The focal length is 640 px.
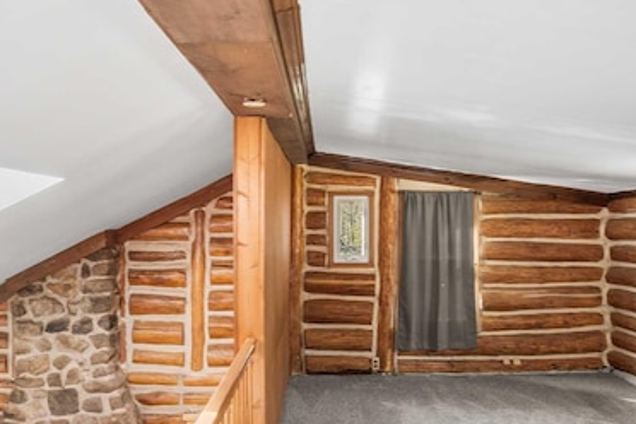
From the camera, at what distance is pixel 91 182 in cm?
436

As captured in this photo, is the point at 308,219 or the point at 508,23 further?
the point at 308,219

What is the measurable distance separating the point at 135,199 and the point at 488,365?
411 cm

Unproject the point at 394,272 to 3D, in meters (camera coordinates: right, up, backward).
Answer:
(0.83, -0.67, -6.91)

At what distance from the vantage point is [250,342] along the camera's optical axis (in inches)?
140

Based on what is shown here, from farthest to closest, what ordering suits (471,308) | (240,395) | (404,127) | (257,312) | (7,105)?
(471,308)
(404,127)
(257,312)
(240,395)
(7,105)

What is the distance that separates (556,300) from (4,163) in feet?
18.9

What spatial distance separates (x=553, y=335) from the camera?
6.98 metres

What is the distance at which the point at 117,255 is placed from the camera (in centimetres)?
711

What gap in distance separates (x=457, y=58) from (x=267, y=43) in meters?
0.77

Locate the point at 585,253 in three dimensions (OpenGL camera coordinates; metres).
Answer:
(3.00, -0.47, -7.05)

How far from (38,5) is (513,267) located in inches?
237

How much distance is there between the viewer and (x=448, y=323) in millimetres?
6872

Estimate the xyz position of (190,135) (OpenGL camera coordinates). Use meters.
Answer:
(-0.84, 0.49, -4.31)

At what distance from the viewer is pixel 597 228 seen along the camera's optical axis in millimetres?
7085

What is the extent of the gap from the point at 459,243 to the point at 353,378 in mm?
1860

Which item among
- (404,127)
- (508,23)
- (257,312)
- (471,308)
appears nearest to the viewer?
(508,23)

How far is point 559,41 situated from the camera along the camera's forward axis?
218 centimetres

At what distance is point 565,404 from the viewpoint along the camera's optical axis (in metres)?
5.51

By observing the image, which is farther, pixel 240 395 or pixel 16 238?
pixel 16 238

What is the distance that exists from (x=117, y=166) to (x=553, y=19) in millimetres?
3010

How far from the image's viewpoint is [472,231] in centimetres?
696

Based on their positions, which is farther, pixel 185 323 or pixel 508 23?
pixel 185 323
